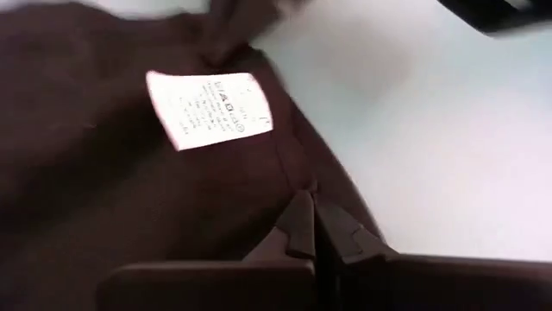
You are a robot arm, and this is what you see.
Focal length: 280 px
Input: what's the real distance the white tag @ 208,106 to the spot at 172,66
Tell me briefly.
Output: Around 3.3 centimeters, point to point.
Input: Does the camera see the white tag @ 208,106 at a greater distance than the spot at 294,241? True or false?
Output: True.
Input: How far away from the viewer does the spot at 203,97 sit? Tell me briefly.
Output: 14.9 centimeters or so.
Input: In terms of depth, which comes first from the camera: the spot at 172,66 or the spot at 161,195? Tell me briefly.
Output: Looks like the spot at 161,195.
